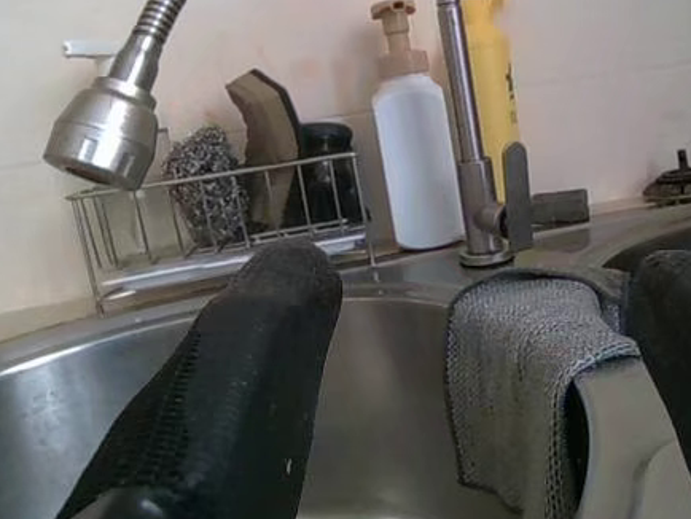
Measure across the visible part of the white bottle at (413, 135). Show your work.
Actual size ~ 18.9 cm
Edges: (390, 1), (433, 247)
Size in the image = sqrt((433 - 390)**2 + (247 - 1)**2) = 250 px
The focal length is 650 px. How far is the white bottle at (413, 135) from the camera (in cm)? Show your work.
Depth = focal length * actual size / size in the image = 650 * 18.9 / 250 = 49.1 cm
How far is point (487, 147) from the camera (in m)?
0.50
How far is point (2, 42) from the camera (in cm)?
48.3
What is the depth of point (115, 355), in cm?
42.4
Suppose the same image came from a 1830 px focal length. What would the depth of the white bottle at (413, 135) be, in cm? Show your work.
Depth = focal length * actual size / size in the image = 1830 * 18.9 / 250 = 138.3 cm
